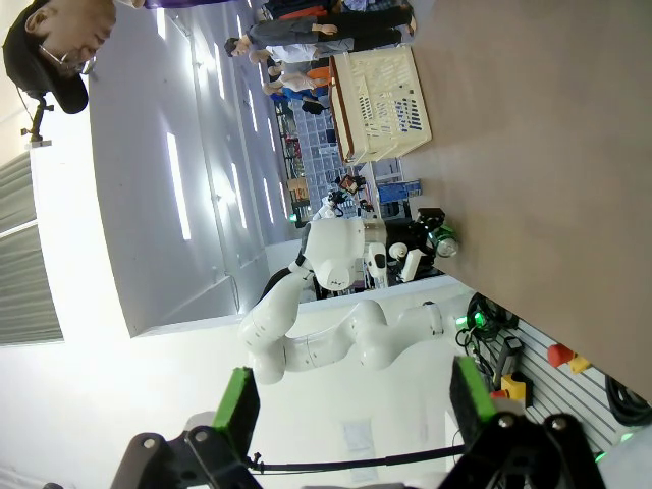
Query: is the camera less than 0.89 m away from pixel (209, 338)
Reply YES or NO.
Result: NO
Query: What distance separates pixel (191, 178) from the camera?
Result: Roughly 3.21 m
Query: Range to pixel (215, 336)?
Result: Roughly 1.91 m
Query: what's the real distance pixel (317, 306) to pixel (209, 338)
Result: Roughly 0.61 m
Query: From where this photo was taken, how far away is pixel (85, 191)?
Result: Roughly 1.82 m
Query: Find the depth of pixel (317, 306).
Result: Roughly 1.96 m
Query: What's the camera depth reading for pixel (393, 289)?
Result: Roughly 1.96 m
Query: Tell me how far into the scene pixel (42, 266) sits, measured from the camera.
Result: Roughly 1.96 m
